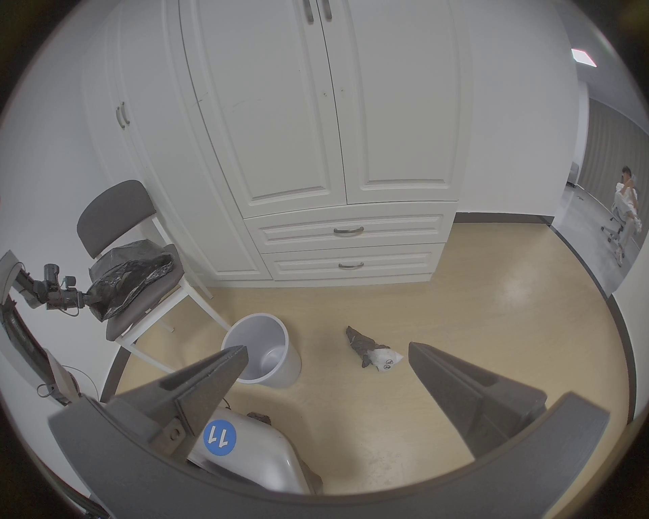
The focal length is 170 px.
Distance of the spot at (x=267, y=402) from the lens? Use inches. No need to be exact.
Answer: 21 in
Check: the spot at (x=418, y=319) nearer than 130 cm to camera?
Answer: yes
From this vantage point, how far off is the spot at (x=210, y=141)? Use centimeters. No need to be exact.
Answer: 43 cm
